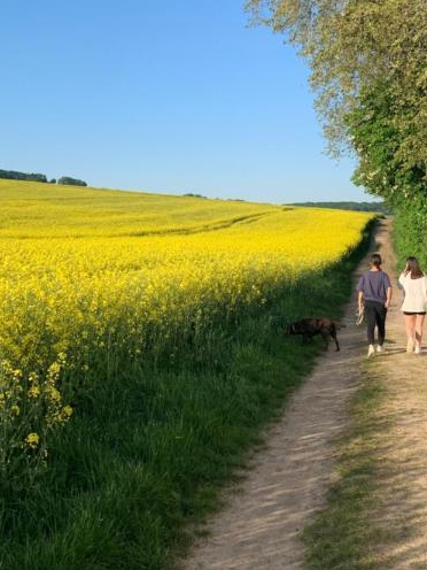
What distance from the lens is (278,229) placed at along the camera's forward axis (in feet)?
136

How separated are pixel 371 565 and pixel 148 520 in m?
1.56

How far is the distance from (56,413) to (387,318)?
13158 mm

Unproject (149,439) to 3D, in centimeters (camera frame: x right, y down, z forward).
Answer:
(-57, 135, 611)

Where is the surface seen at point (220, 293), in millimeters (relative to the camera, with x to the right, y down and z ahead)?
(136, 137, 12454)

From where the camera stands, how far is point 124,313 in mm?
9073

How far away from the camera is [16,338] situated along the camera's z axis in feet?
23.0

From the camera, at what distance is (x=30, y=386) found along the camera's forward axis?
656 cm

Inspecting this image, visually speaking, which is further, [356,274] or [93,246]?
[356,274]

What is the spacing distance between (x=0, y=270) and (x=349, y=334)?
7.50 metres

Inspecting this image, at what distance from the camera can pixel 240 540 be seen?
5.13 metres

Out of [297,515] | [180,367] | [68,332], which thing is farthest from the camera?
[180,367]

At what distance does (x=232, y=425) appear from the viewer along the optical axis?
290 inches

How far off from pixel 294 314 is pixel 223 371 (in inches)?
217

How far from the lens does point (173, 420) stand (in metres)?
6.76

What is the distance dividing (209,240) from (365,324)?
1179 cm

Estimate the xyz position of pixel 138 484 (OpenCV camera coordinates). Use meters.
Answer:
(-0.58, 1.50, 5.30)

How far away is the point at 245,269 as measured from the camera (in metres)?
14.9

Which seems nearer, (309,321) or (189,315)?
(189,315)

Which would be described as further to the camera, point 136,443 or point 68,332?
point 68,332

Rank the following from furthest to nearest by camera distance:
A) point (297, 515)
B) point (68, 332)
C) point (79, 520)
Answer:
point (68, 332), point (297, 515), point (79, 520)

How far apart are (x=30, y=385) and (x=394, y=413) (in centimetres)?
430

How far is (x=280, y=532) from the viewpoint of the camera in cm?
522
